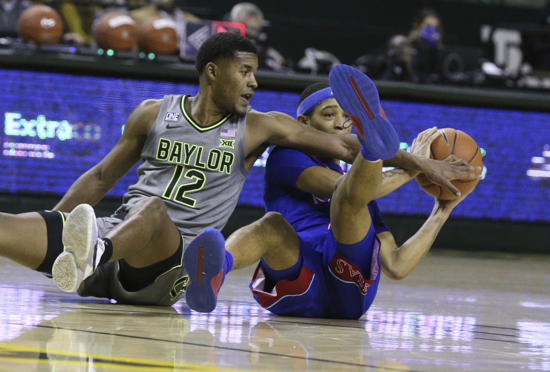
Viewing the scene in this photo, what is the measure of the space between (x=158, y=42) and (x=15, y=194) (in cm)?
210

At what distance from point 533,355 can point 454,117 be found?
1195 cm

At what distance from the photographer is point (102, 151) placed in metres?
15.1

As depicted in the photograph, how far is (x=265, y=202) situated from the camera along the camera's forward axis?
23.6ft

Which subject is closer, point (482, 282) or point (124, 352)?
point (124, 352)

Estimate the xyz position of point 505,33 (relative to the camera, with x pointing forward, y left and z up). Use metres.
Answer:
(20.87, -3.26, 2.16)

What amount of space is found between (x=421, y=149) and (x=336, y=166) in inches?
16.5

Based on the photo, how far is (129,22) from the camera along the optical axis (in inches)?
582

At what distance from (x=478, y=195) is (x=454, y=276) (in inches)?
194

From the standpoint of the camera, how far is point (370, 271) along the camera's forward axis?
607 centimetres

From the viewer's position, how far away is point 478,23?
922 inches

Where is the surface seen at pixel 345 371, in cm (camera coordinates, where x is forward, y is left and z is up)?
(403, -19, -51)

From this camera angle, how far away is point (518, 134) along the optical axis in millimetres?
17016

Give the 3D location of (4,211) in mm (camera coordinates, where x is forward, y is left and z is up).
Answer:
(14469, 2650, -250)

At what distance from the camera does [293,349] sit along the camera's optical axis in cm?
466

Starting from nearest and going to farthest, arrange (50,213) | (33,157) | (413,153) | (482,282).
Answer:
(50,213) < (413,153) < (482,282) < (33,157)

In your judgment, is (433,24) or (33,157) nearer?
(33,157)

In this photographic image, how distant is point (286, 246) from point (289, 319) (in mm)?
366

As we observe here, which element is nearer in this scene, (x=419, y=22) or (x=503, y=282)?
(x=503, y=282)

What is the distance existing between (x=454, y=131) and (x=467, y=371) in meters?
3.05

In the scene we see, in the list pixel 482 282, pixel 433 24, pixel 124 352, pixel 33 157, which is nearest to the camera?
pixel 124 352

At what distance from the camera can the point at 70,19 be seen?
1678 cm

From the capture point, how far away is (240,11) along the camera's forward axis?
1562 cm
